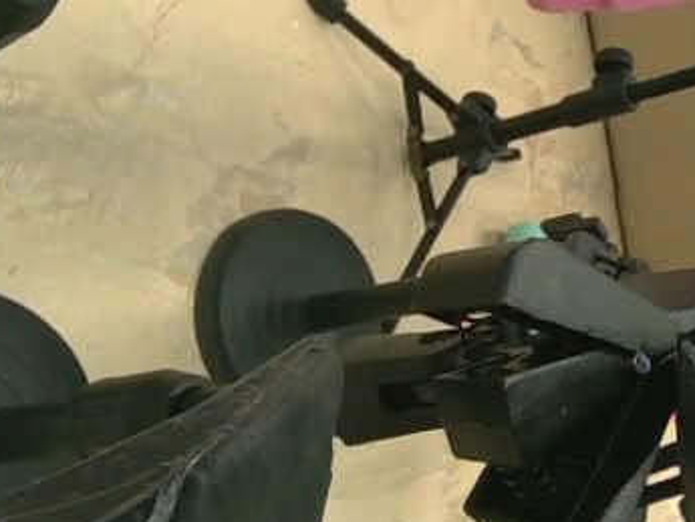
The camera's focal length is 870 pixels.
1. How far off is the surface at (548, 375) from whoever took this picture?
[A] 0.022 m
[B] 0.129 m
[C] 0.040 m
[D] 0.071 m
B
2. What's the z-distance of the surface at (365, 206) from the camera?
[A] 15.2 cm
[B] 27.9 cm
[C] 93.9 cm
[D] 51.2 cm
D
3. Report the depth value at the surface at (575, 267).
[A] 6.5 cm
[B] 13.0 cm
B
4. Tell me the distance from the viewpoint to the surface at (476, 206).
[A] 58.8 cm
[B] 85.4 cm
A
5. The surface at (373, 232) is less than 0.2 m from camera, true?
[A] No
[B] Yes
A
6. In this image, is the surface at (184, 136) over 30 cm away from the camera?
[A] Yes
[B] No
A
